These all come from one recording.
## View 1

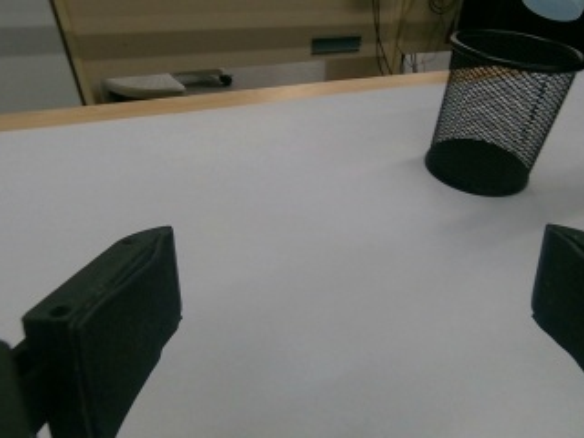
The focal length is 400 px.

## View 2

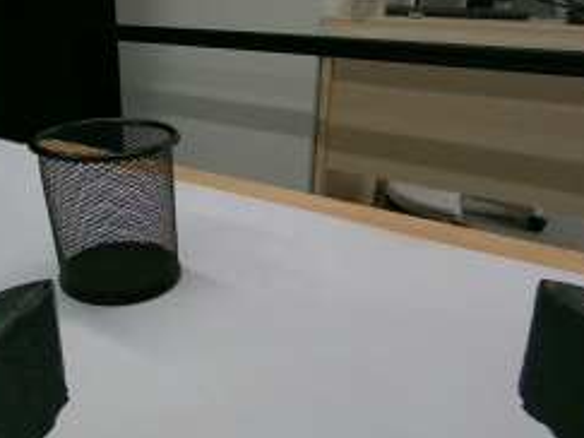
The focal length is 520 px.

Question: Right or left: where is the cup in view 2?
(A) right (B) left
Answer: (B) left

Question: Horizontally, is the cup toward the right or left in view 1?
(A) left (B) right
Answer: (B) right

